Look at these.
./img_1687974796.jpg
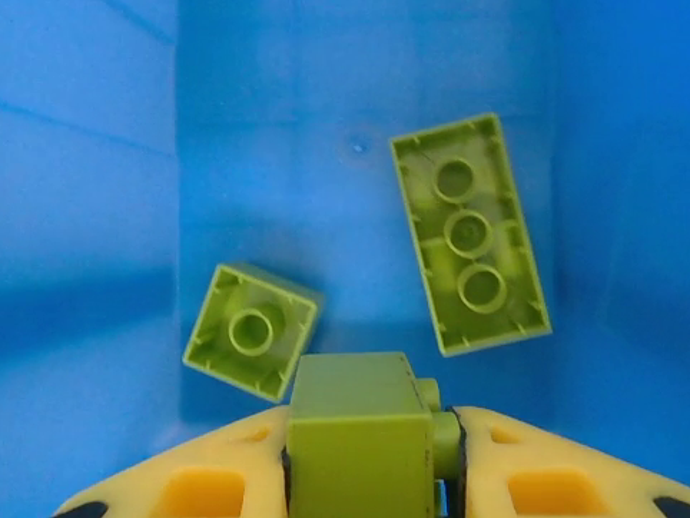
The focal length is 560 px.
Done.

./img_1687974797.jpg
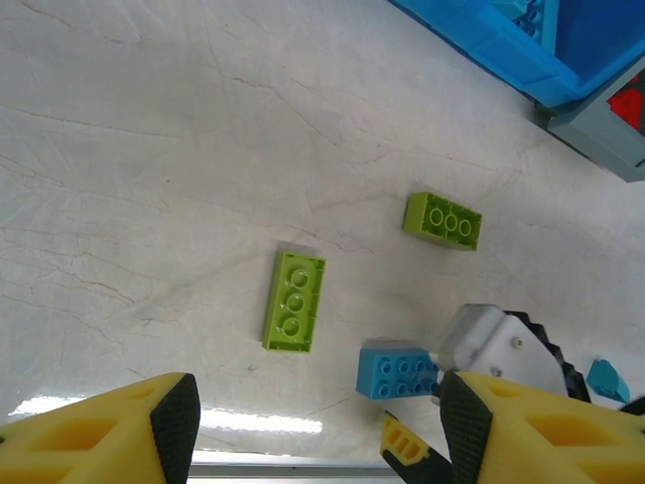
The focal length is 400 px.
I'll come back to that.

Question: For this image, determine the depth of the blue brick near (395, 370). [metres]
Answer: 0.288m from the camera.

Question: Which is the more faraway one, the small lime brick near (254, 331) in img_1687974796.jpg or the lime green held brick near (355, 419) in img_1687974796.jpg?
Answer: Looks like the small lime brick.

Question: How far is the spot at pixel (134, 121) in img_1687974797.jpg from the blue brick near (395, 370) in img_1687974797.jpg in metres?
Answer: It's about 0.237m.

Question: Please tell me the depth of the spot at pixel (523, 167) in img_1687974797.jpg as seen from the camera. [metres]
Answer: About 0.385m from the camera.

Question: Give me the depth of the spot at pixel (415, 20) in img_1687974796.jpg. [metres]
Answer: Estimated at 0.180m.

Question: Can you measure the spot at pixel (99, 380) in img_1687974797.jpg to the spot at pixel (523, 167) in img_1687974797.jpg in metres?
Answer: Around 0.394m, point to point.

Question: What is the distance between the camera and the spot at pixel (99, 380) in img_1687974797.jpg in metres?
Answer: Close to 0.215m.

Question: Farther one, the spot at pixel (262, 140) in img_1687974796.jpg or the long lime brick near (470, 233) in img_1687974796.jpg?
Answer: The spot at pixel (262, 140) in img_1687974796.jpg lies farther out.

